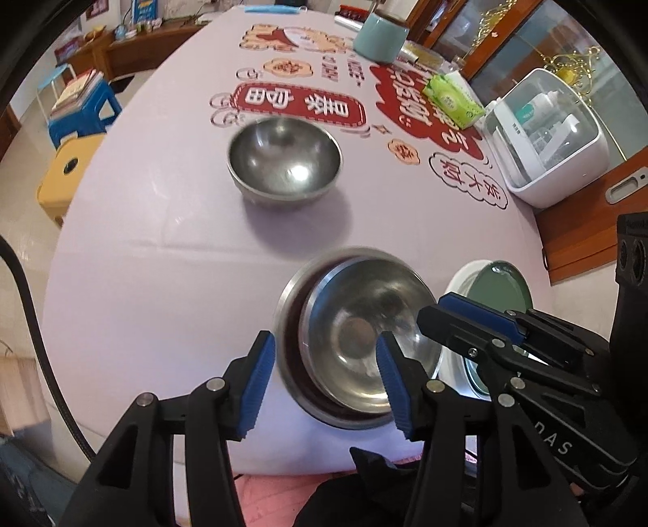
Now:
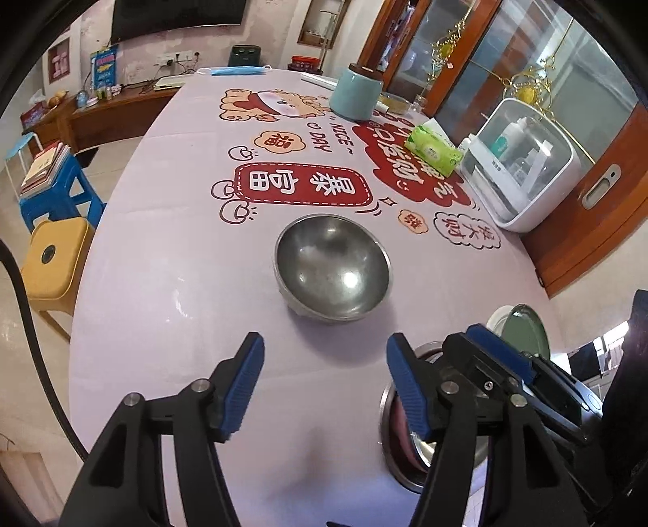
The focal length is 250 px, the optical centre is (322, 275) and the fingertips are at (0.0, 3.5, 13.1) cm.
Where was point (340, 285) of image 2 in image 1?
[290, 176]
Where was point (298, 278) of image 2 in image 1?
[250, 164]
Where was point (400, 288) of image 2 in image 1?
[366, 202]
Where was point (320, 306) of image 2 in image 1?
[263, 188]
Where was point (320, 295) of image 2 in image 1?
[268, 180]
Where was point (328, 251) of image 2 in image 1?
[287, 147]
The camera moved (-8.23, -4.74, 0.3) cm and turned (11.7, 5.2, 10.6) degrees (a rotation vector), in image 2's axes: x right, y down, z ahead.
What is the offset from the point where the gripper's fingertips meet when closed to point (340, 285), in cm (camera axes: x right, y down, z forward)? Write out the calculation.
In image 1: (290, 176)
Lens distortion: small
Without the rotation = (290, 176) rotated by (-11.7, -5.2, -10.6) degrees = (256, 239)
Parallax in x = 256 - 340 = -84 px
Pixels from centre = 256 - 322 = -66 px
Depth = (focal length * move right - pixels from centre * move ahead) / parallax = (250 * (-8.23) - (-66) * 0.3) / (-84) = (-2057.5 - (-19.8)) / (-84) = -2037.7 / (-84) = 24.3 cm
Right of the camera = (x - centre x) * depth / focal length = (340 - 322) * 24.3 / 250 = 1.7 cm
Down from the camera = (y - centre y) * depth / focal length = (285 - 275) * 24.3 / 250 = 1.0 cm
From the fingertips = (right, down, depth) - fingertips = (1.7, 1.0, 24.3) - (0.0, 3.5, 13.1) = (1.7, -2.5, 11.2) cm
Between the fingers? no
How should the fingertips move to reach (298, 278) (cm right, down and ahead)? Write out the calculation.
In image 1: (250, 164)
Lens distortion: too large to triangulate
Depth: about 22.3 cm
Right of the camera = (x - centre x) * depth / focal length = (298 - 322) * 22.3 / 250 = -2.1 cm
Down from the camera = (y - centre y) * depth / focal length = (278 - 275) * 22.3 / 250 = 0.3 cm
From the fingertips = (right, down, depth) - fingertips = (-2.1, 0.3, 22.3) - (0.0, 3.5, 13.1) = (-2.1, -3.2, 9.2) cm
Between the fingers? no
